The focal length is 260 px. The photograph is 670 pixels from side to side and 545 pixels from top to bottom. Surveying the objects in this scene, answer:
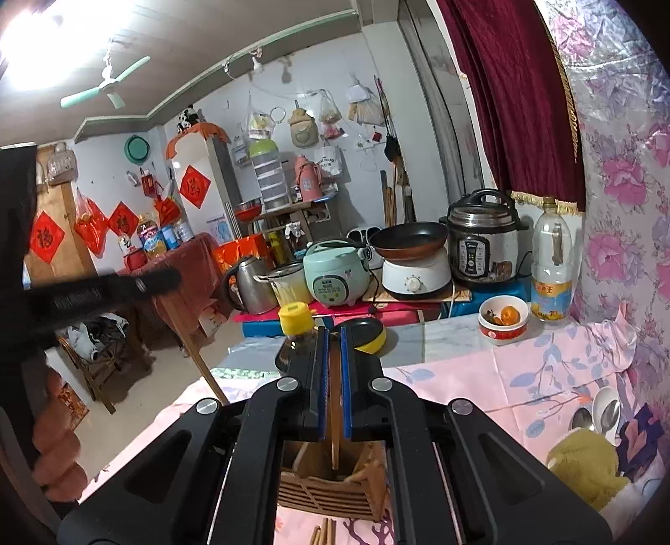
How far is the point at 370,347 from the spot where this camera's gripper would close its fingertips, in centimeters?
46.6

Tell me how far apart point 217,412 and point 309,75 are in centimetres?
252.6

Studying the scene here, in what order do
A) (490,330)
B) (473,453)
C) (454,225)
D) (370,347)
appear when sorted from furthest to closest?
1. (454,225)
2. (370,347)
3. (490,330)
4. (473,453)

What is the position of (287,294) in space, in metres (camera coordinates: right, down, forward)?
(-0.175, 0.093, 0.920)

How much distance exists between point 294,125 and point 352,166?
2.140ft

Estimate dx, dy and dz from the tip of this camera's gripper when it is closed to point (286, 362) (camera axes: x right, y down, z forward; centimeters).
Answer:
(-5.3, 6.2, 12.5)

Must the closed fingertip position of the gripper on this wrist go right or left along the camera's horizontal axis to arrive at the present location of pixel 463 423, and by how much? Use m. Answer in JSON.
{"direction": "right", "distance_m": 0.034}

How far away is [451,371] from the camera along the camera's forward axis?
16.53 inches

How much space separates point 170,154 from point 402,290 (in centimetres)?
256.0

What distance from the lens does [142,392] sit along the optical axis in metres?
1.29

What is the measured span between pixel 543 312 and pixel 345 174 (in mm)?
2020

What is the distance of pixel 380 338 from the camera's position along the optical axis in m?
0.58

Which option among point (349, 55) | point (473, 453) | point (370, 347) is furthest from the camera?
point (349, 55)

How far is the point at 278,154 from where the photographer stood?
1.92 m

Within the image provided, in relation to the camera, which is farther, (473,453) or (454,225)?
(454,225)

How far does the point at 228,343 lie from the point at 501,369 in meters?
1.78

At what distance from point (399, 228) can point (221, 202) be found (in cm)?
184.1

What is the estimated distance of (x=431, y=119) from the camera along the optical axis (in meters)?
1.69

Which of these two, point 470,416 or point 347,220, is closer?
point 470,416

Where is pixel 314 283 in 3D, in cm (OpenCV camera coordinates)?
(-6.8, 4.9, 83.0)

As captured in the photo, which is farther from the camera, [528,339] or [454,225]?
[454,225]

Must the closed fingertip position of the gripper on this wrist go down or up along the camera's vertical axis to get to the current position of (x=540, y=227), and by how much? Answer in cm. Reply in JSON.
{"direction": "up", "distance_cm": 12.7}

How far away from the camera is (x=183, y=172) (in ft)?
6.78

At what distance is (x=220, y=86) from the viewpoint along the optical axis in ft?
6.46

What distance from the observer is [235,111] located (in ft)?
6.83

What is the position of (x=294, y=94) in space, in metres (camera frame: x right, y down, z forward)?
(-0.374, -1.575, 1.945)

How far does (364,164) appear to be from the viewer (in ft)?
6.96
